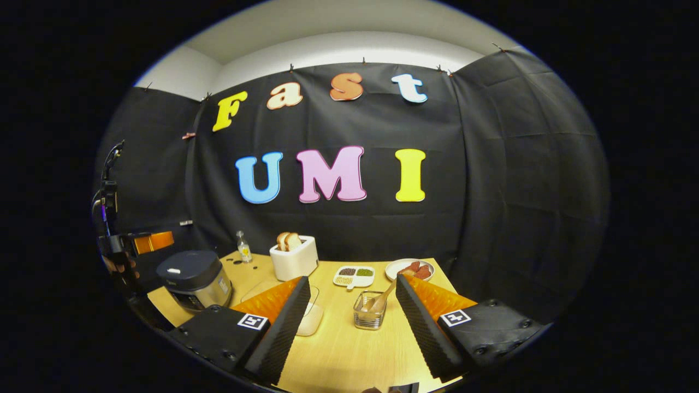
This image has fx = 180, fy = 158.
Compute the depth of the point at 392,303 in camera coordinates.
46.0cm.
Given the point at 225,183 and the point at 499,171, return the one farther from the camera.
The point at 225,183.
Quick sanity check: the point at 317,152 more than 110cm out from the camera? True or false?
False.
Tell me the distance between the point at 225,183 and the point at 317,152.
60.8cm.
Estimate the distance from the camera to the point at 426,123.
85.2cm.
